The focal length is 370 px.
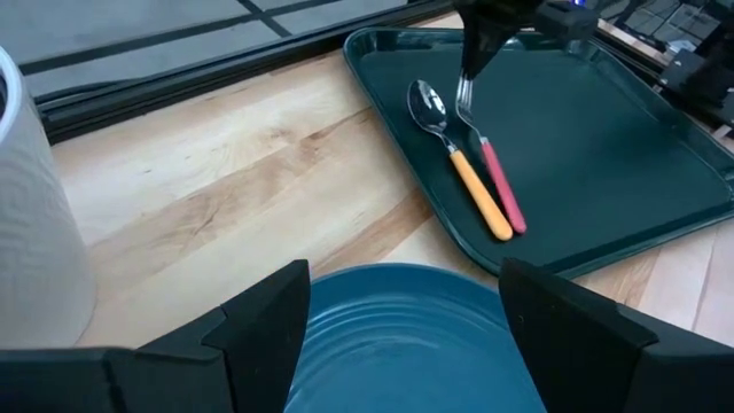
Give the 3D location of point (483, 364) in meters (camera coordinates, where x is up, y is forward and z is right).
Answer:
(-0.103, 0.248, 0.076)

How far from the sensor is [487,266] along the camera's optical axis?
288 millimetres

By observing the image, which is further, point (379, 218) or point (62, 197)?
point (379, 218)

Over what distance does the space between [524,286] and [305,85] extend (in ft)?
1.18

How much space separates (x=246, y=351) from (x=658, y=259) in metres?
0.42

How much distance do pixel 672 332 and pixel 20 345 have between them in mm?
231

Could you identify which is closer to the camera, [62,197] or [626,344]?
[626,344]

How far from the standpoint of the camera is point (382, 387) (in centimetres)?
22.8

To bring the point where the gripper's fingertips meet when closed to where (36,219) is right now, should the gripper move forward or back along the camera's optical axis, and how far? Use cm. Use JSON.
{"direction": "forward", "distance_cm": 2.9}

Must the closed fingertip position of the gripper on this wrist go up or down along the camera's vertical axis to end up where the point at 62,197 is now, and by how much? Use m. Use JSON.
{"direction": "up", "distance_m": 0.025}

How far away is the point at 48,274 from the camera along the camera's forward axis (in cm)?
15.6

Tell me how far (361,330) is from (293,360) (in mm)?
160

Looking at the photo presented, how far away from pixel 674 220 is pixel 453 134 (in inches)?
10.10

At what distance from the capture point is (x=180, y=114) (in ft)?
1.09

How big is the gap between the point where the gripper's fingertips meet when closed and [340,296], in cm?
14.0

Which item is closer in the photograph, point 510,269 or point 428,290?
point 510,269

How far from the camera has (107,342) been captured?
212mm

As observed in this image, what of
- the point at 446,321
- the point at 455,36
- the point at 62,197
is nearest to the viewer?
the point at 62,197

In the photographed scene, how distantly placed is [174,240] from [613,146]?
49.6 centimetres

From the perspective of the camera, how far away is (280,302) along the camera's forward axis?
79 mm

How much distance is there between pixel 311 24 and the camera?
1.565 ft

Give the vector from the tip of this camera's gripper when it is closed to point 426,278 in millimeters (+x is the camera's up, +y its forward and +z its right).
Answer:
(-27, 143, 28)

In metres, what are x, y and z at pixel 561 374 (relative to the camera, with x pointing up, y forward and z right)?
(-0.034, 0.077, 0.040)

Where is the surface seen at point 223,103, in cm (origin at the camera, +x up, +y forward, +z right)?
(10.2, 35.1, -14.0)

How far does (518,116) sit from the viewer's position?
1.488 feet

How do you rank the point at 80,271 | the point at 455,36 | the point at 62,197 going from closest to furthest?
the point at 62,197 < the point at 80,271 < the point at 455,36

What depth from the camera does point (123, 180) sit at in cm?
27.7
